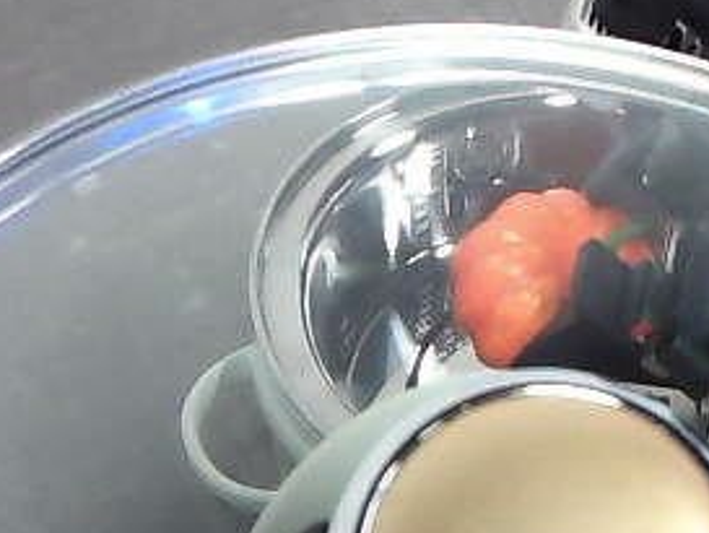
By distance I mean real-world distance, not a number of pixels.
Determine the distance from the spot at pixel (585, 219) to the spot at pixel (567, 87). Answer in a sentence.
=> From the spot at pixel (585, 219) to the spot at pixel (567, 87) it is 3.0 cm.
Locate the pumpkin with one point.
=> (520, 269)
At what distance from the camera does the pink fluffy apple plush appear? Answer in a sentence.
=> This photo doesn't show any pink fluffy apple plush.
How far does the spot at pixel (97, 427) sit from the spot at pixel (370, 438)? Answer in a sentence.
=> The distance of the spot at pixel (370, 438) from the spot at pixel (97, 427) is about 44.7 cm.
